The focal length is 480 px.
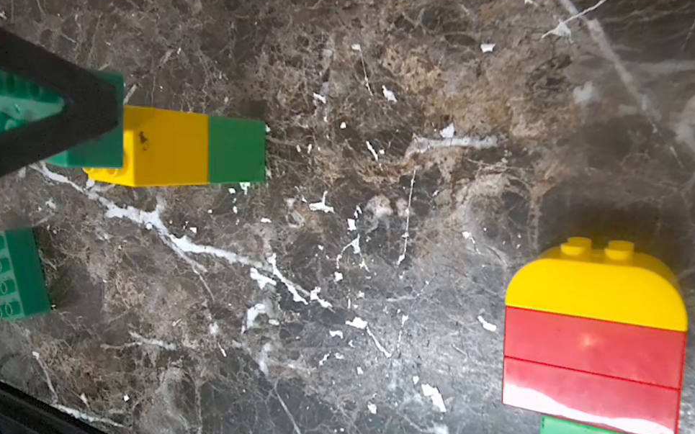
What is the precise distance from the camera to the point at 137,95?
1.130 feet

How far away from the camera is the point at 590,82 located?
18.5 cm

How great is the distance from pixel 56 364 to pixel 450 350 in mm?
350

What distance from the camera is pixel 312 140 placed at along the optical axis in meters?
0.27

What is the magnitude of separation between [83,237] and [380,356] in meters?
0.26

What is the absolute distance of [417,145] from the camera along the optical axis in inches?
9.14

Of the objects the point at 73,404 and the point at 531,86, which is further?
the point at 73,404

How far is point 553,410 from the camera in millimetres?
172

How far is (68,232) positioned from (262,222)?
192 millimetres

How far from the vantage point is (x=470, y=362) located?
0.23 m

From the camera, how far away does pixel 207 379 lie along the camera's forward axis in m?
0.33

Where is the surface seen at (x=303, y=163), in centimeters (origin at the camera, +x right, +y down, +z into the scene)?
(-2.1, -2.7, 27.2)

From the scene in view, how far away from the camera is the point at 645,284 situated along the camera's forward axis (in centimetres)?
15.1

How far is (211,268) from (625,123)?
0.25 metres

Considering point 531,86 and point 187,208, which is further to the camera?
point 187,208

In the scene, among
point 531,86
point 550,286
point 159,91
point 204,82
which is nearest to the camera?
point 550,286

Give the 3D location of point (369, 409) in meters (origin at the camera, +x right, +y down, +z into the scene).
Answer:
(0.014, 0.098, 0.262)

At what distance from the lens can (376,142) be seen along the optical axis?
24.5 centimetres

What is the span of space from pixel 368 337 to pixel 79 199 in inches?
9.95

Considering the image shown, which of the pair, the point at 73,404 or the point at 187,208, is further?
the point at 73,404

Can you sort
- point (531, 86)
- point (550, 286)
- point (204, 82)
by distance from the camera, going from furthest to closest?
point (204, 82) > point (531, 86) > point (550, 286)

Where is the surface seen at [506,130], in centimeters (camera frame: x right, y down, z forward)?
(7.1, -3.6, 20.6)

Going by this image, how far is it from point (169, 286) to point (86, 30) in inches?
6.74
